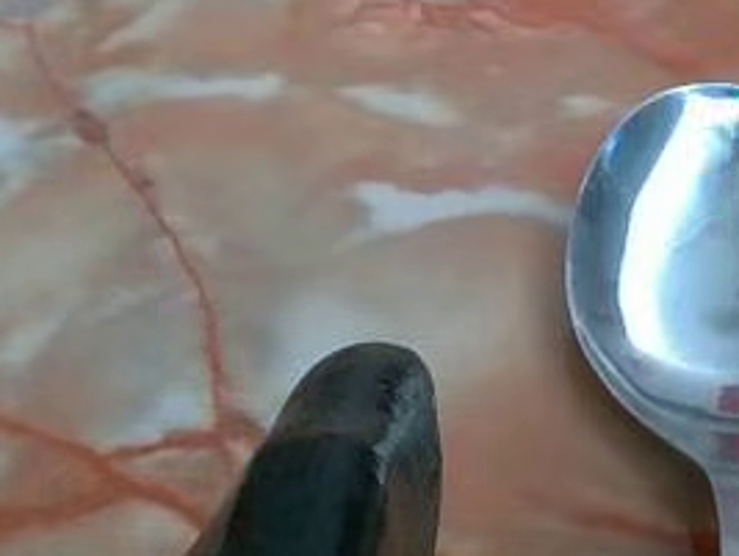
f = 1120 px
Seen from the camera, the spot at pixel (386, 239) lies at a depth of 17.0 cm.
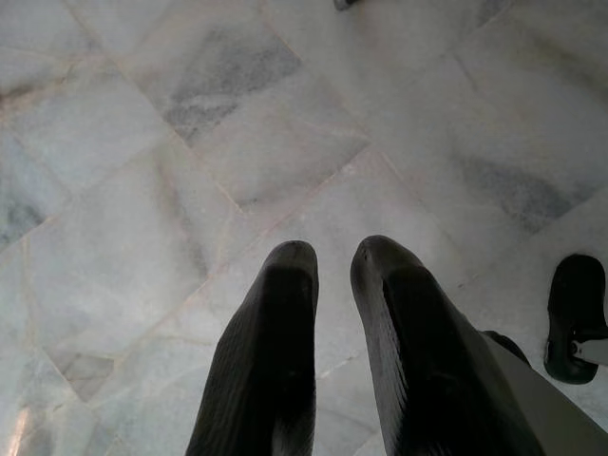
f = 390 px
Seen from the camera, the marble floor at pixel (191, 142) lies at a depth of 70.0 cm.
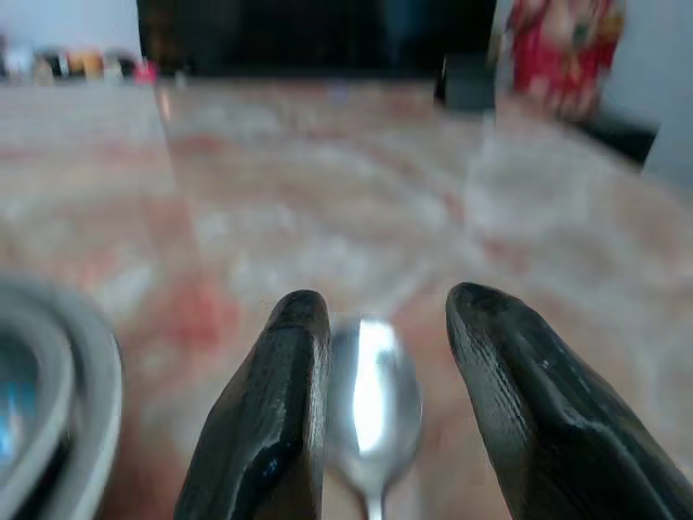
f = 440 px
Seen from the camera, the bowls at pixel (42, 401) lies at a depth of 11.6 cm.
